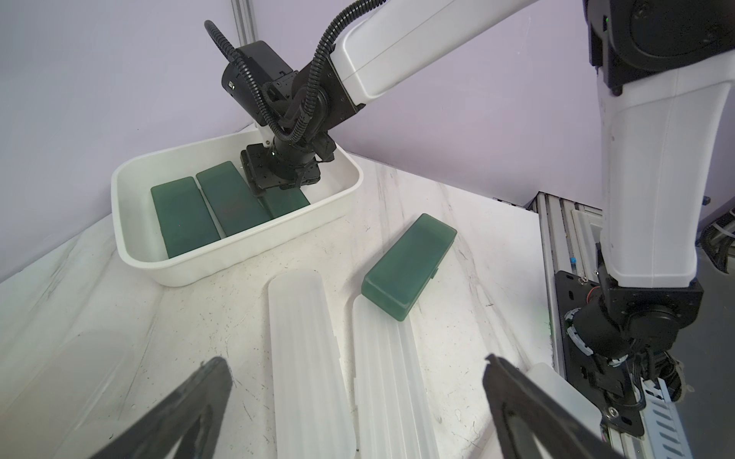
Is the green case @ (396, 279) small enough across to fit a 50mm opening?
No.
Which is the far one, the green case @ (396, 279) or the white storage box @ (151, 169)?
white storage box
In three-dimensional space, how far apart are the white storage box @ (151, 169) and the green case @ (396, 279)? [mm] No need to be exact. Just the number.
442
